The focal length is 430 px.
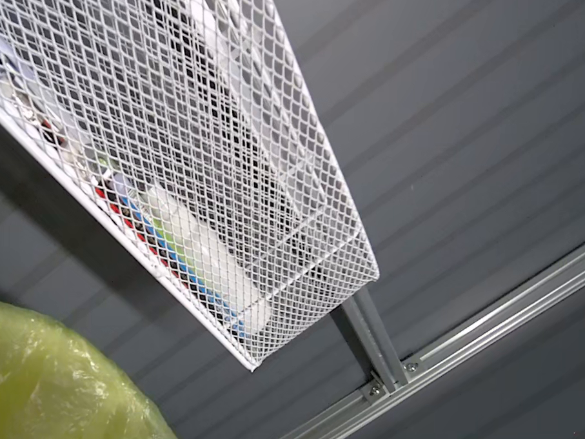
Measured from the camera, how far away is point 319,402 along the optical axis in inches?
25.06

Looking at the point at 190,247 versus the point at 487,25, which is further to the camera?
the point at 487,25

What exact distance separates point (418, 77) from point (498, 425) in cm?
43.6

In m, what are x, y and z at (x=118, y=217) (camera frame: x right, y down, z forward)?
(-0.080, -0.001, 0.189)

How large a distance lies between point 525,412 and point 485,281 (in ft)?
0.525

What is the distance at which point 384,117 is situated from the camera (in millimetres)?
411

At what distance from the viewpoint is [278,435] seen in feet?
2.100

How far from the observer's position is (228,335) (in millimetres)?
265

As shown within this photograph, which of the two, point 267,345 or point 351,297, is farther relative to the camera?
point 351,297

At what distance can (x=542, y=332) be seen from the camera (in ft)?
2.172

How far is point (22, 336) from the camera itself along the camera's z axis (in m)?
0.181

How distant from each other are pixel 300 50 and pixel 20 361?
273 mm

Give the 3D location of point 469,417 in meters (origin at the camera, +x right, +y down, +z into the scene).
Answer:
(0.226, 0.249, 0.620)

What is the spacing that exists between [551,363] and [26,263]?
2.104 ft

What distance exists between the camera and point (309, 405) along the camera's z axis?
630mm

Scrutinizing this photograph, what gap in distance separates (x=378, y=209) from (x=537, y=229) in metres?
0.257

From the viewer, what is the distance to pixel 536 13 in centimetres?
43.0

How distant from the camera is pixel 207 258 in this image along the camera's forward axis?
0.913 feet

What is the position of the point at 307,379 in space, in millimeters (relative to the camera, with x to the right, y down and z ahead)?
(17, 205, 589)

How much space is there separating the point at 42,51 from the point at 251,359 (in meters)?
0.217

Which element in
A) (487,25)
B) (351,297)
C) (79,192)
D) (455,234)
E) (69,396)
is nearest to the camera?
(79,192)

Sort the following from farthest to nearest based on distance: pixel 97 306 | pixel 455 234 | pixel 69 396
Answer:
pixel 455 234, pixel 97 306, pixel 69 396

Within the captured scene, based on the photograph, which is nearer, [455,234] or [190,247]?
[190,247]
